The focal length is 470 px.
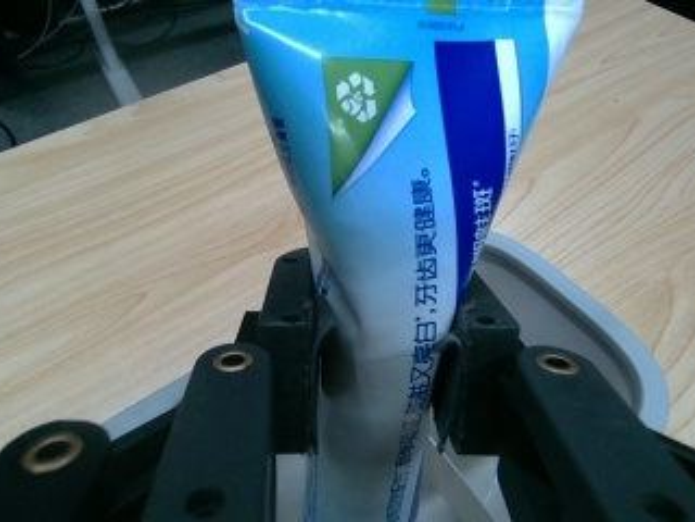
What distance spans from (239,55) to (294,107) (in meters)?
1.65

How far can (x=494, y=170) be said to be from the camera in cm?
6.9

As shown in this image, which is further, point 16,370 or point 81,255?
point 81,255

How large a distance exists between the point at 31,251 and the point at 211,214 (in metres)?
0.11

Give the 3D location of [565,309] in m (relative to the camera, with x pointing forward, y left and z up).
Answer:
(0.135, -0.061, -0.014)

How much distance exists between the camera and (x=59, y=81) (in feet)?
4.70

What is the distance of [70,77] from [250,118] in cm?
144.5

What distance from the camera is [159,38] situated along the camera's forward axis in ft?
5.20

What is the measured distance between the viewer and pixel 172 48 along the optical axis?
1.55 metres

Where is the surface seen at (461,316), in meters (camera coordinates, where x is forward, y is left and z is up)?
(0.081, -0.019, -0.009)

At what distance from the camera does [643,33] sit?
0.43 m

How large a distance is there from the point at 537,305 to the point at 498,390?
0.07 meters

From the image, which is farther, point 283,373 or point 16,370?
point 16,370

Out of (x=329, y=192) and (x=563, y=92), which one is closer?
(x=329, y=192)

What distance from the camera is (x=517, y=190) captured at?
314mm

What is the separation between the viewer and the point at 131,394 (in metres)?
0.23

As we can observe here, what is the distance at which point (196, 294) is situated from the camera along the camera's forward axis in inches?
10.26

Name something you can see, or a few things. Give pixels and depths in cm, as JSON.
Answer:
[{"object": "blue toothpaste tube", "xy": [405, 218], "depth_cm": 6.9}]
